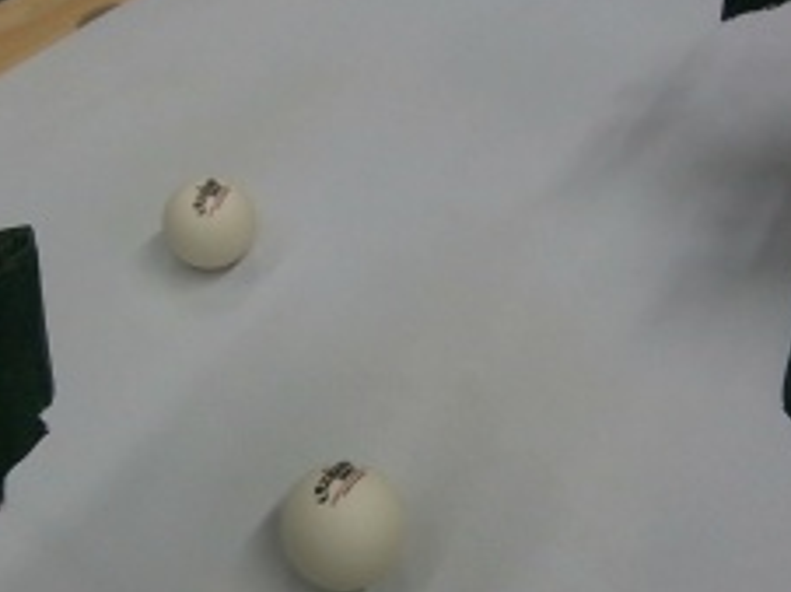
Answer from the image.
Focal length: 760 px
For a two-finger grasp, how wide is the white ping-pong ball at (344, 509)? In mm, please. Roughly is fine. 37
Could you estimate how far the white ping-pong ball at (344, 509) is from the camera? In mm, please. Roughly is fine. 232
